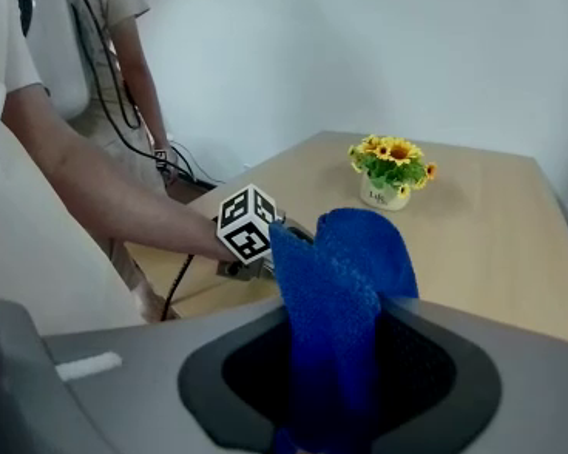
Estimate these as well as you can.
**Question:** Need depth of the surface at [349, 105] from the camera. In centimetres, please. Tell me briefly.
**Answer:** 90.6cm, roughly.

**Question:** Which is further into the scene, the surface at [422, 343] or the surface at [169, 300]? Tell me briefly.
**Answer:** The surface at [169, 300] is more distant.

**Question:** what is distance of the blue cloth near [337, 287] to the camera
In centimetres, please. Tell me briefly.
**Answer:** Estimated at 9.2cm.

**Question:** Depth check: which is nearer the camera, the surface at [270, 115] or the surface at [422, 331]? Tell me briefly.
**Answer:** Should be the surface at [422, 331].

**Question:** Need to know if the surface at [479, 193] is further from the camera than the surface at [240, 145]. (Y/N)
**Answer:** N

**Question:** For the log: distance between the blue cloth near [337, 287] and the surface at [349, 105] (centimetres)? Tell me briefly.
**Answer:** It's about 101.8cm.

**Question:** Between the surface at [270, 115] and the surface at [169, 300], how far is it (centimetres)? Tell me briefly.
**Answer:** That's roughly 113.0cm.

